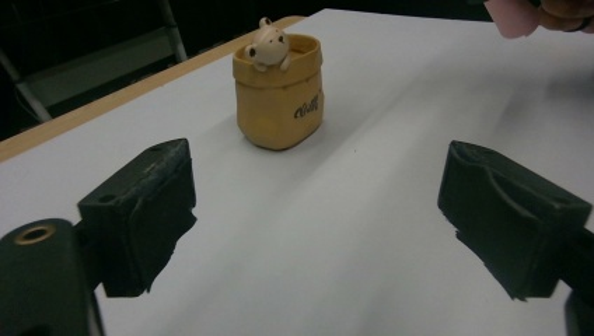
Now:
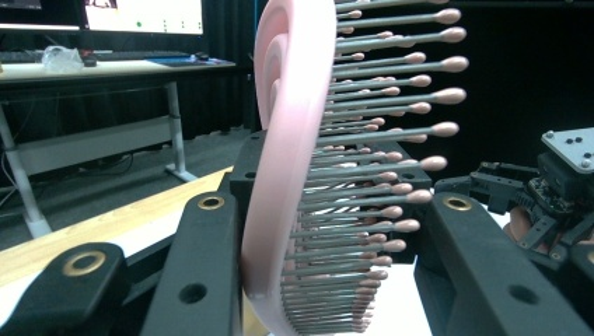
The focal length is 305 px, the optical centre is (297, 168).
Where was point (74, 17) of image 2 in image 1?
out of view
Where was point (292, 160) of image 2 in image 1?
moved
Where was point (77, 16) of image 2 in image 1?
out of view
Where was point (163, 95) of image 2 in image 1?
[153, 3]
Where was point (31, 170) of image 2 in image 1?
[47, 101]
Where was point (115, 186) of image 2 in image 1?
hidden
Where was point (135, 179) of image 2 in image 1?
hidden
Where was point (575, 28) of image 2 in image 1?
out of view
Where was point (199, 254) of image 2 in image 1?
on the gripper
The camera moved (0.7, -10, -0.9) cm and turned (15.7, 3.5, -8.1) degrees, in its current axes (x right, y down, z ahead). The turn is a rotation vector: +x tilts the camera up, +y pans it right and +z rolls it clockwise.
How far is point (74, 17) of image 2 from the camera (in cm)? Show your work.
Match in image 1: out of view, so can't triangulate
Depth ≈ 130.4 cm
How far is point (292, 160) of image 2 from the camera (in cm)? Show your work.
Match in image 1: it moved, so can't triangulate
Depth ≈ 6.2 cm
